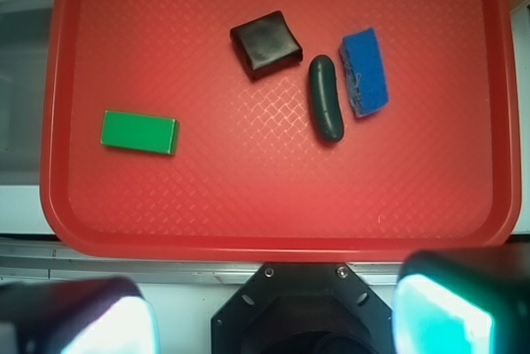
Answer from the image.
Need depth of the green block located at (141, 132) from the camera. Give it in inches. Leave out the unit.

10.4

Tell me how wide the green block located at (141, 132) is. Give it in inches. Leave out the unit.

1.2

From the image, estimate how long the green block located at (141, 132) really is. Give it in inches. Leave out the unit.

2.5

